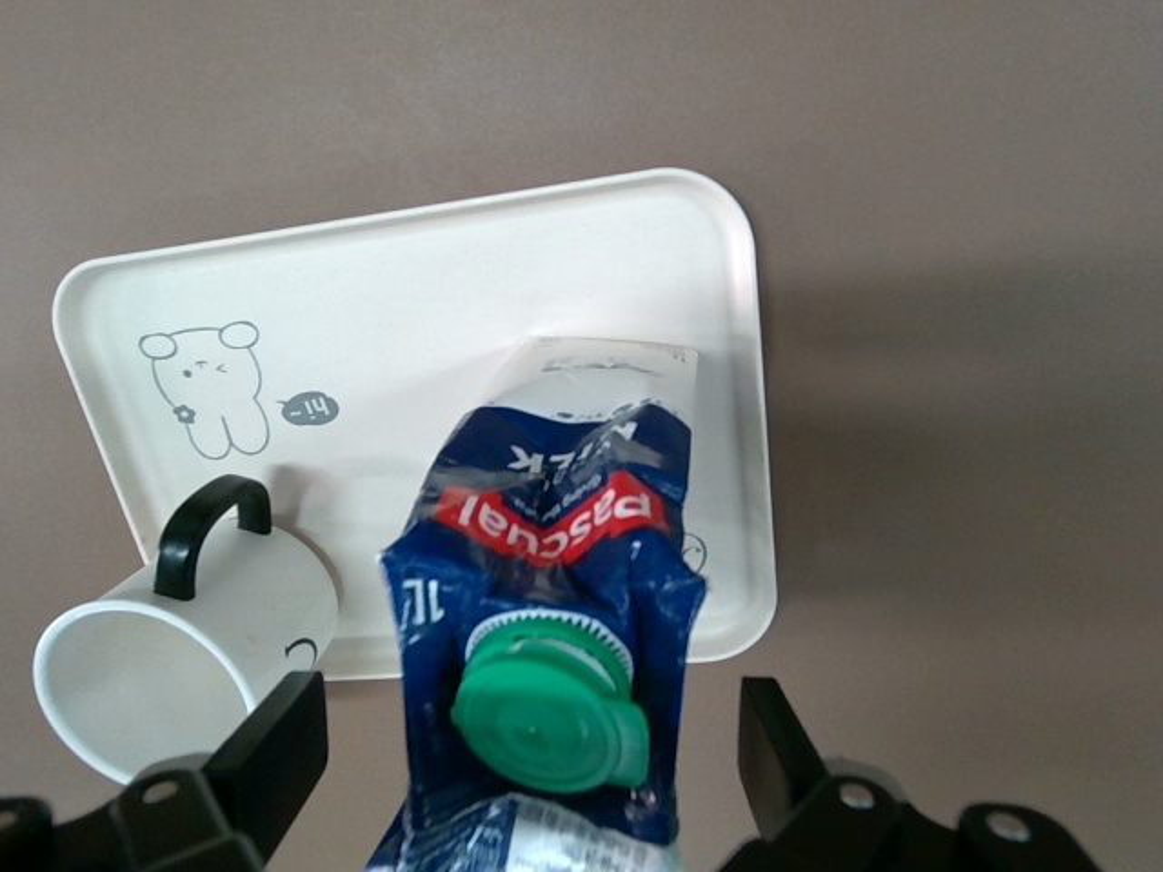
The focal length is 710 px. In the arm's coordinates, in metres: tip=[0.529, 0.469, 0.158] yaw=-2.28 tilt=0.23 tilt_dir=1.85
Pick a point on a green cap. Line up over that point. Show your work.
Green cap: pixel (547, 714)
Going straight down, the gripper lands at: (539, 694)
Error right in the picture ≈ 0.009 m
Error up in the picture ≈ 0.026 m, ignoring height (the point only appears below the landing spot because of the viewpoint)
Picture right, in the arm's axes = (cos(yaw), sin(yaw)) = (cos(-2.28), sin(-2.28)) = (-0.651, -0.759)
Picture up, in the arm's axes = (-sin(yaw), cos(yaw)) = (0.759, -0.651)
Move = error right × picture right + error up × picture up = 0.009 × (-0.651, -0.759) + 0.026 × (0.759, -0.651) = (0.014, -0.024) m
Target = tip + move = (0.529, 0.469) + (0.014, -0.024) = (0.543, 0.445) m
Distance to move = √(0.014² + (-0.024)²) = 0.028 m
Lined up before moving (within 0.02 m)? 0.028 ≥ 0.02, so no
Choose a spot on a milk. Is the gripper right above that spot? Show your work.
Milk: pixel (547, 527)
Going straight down, the gripper lands at: (539, 694)
Error right in the picture ≈ 0.003 m
Error up in the picture ≈ 0.042 m
Picture right, in the arm's axes = (cos(yaw), sin(yaw)) = (cos(-2.28), sin(-2.28)) = (-0.651, -0.759)
Picture up, in the arm's axes = (-sin(yaw), cos(yaw)) = (0.759, -0.651)
Move = error right × picture right + error up × picture up = 0.003 × (-0.651, -0.759) + 0.042 × (0.759, -0.651) = (0.030, -0.030) m
Target = tip + move = (0.529, 0.469) + (0.030, -0.030) = (0.559, 0.439) m
Distance to move = √(0.030² + (-0.030)²) = 0.042 m
Lined up (within 0.02 m)? 0.042 ≥ 0.02, so no
